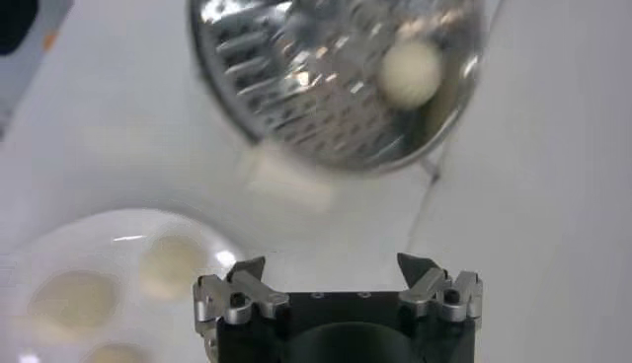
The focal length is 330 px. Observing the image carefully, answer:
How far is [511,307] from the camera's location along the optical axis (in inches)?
26.07

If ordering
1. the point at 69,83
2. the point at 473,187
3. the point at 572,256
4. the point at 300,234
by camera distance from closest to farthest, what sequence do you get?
the point at 69,83, the point at 300,234, the point at 473,187, the point at 572,256

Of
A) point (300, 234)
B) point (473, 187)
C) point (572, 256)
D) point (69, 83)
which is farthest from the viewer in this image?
point (572, 256)

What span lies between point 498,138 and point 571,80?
0.226m

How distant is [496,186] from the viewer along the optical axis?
64.0 centimetres

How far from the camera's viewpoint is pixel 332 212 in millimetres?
541

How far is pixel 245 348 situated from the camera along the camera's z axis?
13.4 cm

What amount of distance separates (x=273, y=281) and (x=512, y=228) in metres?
0.491

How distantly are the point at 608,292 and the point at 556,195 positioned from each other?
29.6 cm

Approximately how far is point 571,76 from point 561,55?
0.049 meters

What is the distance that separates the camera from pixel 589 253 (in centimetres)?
73.9

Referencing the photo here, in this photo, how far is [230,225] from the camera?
479 mm

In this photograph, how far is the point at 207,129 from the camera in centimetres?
45.7

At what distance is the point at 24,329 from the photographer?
1.272 ft

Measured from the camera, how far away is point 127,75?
0.414 m

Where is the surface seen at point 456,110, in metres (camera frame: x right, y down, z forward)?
(0.155, -0.086, 0.363)

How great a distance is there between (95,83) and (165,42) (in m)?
0.101

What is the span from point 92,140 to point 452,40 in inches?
17.68

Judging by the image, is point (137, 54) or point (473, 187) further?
point (473, 187)

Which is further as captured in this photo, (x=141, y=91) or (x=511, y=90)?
(x=511, y=90)

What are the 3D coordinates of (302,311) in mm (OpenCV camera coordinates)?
(-7, 58, 152)

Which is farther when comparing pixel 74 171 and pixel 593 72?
pixel 593 72

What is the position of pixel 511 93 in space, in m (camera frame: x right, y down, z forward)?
(0.382, -0.187, 0.640)
